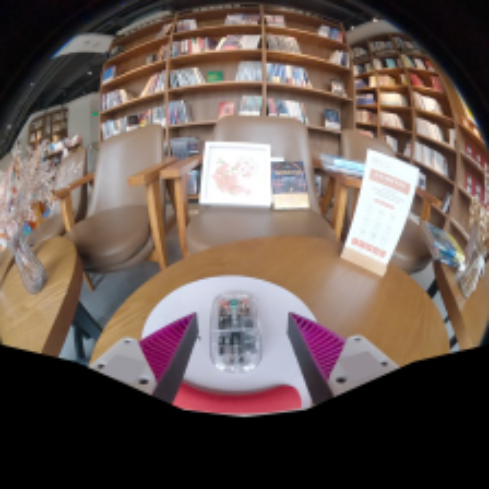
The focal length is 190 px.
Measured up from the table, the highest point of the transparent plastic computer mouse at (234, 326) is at 2.9 cm.
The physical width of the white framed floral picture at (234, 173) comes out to 29.5 cm.
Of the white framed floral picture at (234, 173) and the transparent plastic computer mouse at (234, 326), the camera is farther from the white framed floral picture.
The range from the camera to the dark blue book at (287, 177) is 78.5 cm.
